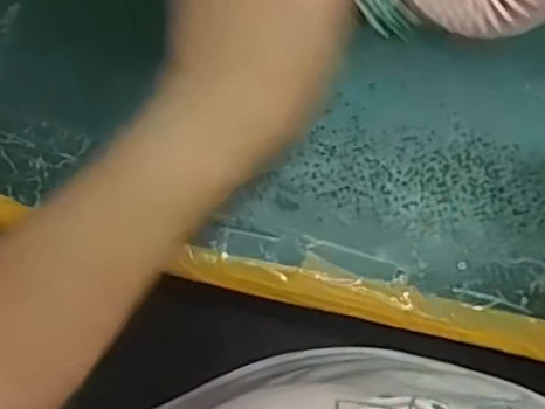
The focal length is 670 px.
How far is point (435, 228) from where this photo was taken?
1.208 ft

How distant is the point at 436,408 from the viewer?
30.2 centimetres

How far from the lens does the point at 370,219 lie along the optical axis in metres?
0.368

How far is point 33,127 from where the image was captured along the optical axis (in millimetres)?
366

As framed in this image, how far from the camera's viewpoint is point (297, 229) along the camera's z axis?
1.199 ft

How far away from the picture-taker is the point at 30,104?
1.204 feet

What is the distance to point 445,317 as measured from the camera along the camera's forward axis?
1.196ft

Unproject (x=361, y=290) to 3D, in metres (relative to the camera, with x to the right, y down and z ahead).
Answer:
(0.045, 0.044, 0.364)

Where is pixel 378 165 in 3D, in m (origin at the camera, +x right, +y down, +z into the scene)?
(0.055, -0.022, 0.370)

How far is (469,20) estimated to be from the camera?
366mm

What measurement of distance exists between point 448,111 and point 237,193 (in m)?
0.122

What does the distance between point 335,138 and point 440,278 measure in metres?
0.091

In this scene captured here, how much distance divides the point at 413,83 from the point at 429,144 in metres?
0.034

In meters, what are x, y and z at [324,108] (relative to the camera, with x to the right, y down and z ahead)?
(0.027, -0.053, 0.369)

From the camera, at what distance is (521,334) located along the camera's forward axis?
0.365 m
